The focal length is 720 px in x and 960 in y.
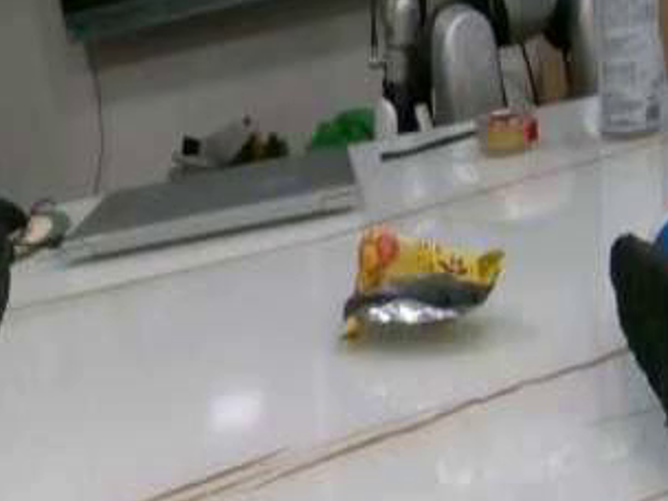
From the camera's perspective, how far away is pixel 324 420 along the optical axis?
16.23 inches

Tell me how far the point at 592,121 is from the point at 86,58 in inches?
80.42

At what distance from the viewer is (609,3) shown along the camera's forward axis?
0.744 metres

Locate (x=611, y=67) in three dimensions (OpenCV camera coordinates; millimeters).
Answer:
(274, -139, 757)

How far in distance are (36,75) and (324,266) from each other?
220.6 cm

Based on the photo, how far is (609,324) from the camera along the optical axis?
45.9cm

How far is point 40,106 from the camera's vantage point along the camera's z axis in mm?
2488

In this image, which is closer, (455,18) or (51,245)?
(51,245)

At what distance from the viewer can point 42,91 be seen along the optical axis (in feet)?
8.126

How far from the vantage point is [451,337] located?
0.472 m

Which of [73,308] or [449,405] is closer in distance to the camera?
[449,405]

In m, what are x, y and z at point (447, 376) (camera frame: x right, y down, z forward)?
(0.064, 0.056, 0.435)

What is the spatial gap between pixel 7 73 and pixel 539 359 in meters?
2.469

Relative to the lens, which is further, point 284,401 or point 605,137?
point 605,137

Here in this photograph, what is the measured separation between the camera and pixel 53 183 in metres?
2.503

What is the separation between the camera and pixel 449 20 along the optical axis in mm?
1062

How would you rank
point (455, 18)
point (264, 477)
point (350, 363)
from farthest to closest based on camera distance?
point (455, 18)
point (350, 363)
point (264, 477)

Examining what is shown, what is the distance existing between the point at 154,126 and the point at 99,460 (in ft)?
7.335

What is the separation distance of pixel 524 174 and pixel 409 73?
44.9 cm

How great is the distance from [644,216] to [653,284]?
51.3 cm

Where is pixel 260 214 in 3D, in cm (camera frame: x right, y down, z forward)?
(-7.7, -2.7, 71.0)

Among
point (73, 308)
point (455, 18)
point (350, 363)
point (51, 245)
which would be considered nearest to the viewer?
point (350, 363)

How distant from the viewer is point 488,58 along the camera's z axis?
1062 mm
